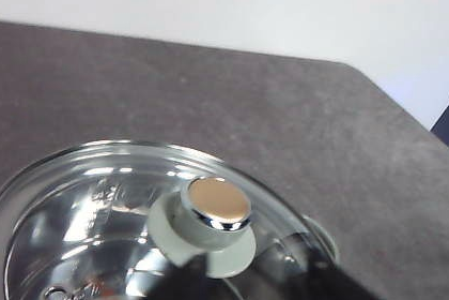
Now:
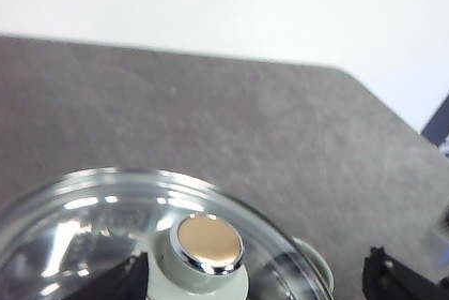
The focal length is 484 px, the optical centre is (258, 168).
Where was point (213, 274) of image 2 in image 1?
[221, 230]
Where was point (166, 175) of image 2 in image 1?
[175, 148]
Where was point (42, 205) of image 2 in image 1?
[58, 170]
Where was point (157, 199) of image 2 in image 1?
[167, 173]
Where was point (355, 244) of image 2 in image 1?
[362, 232]
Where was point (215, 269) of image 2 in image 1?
[223, 225]
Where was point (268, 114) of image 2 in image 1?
[277, 105]
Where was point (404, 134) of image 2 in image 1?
[412, 129]
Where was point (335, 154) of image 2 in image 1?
[342, 146]
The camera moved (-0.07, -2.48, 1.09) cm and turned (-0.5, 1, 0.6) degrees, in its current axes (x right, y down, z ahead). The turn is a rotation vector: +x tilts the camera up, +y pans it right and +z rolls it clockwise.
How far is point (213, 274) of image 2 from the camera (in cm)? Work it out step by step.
Same point in image 1: (221, 230)
Lens distortion: small
With the camera's turn undone = (221, 230) rotated by (0.5, -1, -0.6) degrees = (213, 226)
Disparity in y = 226 − 274 = -48 px
Pixels from centre = 226 − 168 = 58 px
Depth = (focal length × move down − pixels from centre × move ahead) ÷ disparity = (484 × (-2.48) − 58 × 1.09) ÷ (-48) = (-1200.32 − 63.22) ÷ (-48) = -1263.54 ÷ (-48) = 26.3 cm
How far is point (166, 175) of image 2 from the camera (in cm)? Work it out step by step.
Same point in image 1: (175, 148)
Lens distortion: small
With the camera's turn undone = (175, 148) rotated by (0.5, -1, -0.6) degrees = (166, 145)
Disparity in y = 145 − 175 = -30 px
Pixels from centre = 145 − 168 = -23 px
Depth = (focal length × move down − pixels from centre × move ahead) ÷ disparity = (484 × (-2.48) − (-23) × 1.09) ÷ (-30) = (-1200.32 − (-25.07)) ÷ (-30) = -1175.25 ÷ (-30) = 39.2 cm
